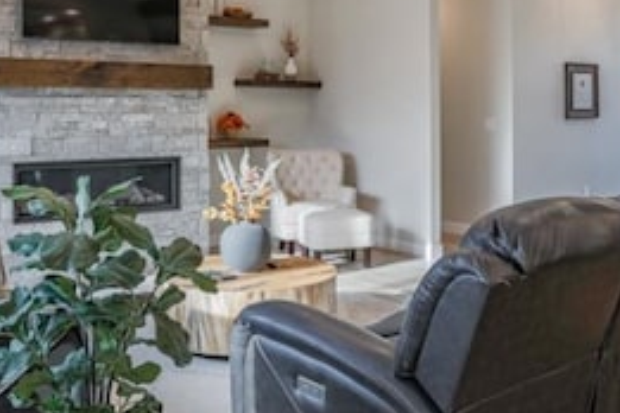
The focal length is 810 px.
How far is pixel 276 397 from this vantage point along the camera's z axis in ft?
8.17

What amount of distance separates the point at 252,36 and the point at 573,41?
3288 mm

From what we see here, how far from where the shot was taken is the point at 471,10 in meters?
8.00

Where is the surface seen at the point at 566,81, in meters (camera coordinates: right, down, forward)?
(2.61, -1.27, 8.11)

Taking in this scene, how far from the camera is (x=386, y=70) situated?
23.8 feet

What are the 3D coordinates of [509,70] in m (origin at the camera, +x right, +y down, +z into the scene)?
(1.92, -1.32, 7.66)

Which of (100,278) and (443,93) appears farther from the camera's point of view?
(443,93)

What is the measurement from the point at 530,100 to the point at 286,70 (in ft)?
7.89

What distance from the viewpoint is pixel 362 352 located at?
2.27 meters

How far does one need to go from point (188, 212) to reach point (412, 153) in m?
2.00

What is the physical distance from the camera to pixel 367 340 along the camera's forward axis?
92.1 inches

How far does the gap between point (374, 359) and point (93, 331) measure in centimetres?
79

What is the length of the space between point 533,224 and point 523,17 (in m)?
6.13

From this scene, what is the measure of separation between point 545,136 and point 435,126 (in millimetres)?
1584

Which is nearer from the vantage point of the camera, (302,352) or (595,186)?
(302,352)

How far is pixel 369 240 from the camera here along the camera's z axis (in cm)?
679

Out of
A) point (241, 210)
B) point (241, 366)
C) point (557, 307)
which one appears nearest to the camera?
point (557, 307)

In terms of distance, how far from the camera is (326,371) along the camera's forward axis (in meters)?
2.30

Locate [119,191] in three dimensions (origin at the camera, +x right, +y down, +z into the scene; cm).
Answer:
(-44, -4, 189)

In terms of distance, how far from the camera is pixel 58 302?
1.80 m

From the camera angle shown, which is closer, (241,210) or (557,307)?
(557,307)

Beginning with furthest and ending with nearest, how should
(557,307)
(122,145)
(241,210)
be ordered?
1. (122,145)
2. (241,210)
3. (557,307)

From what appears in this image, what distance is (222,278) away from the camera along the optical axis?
14.2 ft
